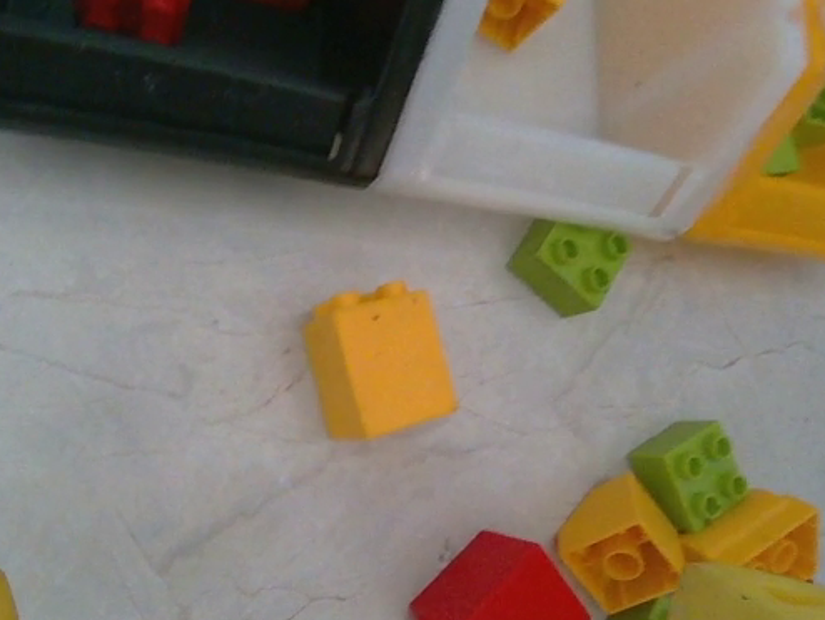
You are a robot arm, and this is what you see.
Operator: Going by the picture, should the white container at (618, 121) be shifted left or right to make it less off-centre?
Robot: left
Operator: In the camera image, which one lacks the other on its right side: the green lego at (570, 263) or the yellow brick at (376, 358)?
Robot: the green lego
Operator: Which way does the yellow brick at (376, 358) slide in the picture if it's pulled away from the green lego at (570, 263), left or right?
Robot: left
